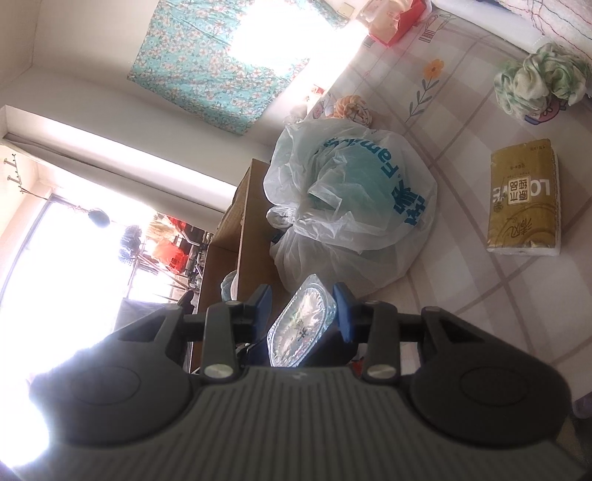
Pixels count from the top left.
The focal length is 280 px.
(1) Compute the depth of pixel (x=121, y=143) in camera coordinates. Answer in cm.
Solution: 149.6 centimetres.
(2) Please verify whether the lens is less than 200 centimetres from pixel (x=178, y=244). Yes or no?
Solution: No.
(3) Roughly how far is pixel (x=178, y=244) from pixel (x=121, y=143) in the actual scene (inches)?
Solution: 48.9 inches.
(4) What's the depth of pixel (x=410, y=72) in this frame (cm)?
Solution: 33.7 centimetres.
